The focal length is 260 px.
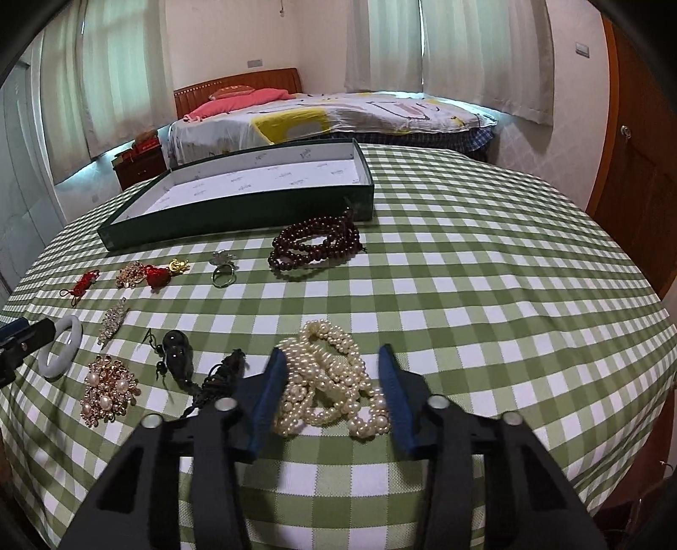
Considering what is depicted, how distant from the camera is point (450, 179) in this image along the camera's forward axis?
0.307 m

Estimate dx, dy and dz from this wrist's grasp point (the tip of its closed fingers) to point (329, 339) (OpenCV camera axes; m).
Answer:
(-0.001, -0.011, 0.006)

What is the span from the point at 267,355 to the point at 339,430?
55 mm

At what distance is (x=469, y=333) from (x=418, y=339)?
0.032m

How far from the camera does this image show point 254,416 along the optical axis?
0.222 feet

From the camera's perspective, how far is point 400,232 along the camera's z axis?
0.209 meters

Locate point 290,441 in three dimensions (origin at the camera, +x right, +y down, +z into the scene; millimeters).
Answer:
(-17, 64, 97)

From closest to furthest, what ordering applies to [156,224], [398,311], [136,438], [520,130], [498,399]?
[136,438] < [498,399] < [398,311] < [156,224] < [520,130]

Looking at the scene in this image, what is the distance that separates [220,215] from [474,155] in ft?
4.895

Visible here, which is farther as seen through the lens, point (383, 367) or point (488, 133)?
point (488, 133)

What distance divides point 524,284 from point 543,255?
6.5 cm

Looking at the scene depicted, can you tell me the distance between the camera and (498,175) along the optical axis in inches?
13.25

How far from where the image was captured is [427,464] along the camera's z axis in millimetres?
83

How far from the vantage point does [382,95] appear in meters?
1.355

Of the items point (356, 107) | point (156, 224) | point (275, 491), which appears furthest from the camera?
point (356, 107)

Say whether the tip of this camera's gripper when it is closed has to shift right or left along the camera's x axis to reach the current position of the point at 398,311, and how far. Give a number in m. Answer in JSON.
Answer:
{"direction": "right", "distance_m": 0.039}

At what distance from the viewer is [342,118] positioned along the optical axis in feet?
2.045

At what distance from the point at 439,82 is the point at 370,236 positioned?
1.716 metres

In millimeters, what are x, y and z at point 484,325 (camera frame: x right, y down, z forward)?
(92, 21, 134)

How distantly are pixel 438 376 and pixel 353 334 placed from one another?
0.165 ft

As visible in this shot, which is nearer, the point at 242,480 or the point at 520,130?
the point at 242,480

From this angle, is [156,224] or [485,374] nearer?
[485,374]

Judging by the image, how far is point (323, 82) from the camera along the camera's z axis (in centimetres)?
196.3

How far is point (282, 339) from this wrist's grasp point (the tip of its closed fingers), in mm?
30

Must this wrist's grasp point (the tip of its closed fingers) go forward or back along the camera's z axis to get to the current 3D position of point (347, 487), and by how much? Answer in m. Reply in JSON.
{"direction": "back", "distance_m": 0.049}

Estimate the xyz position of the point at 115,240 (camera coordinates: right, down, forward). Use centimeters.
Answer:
(-25.7, -6.0, 22.8)

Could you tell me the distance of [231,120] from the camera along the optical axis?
58.7 cm
